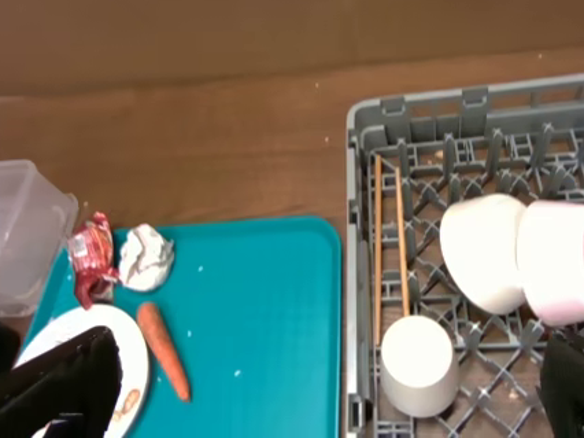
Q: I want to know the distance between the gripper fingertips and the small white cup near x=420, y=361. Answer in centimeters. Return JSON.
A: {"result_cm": 28.5}
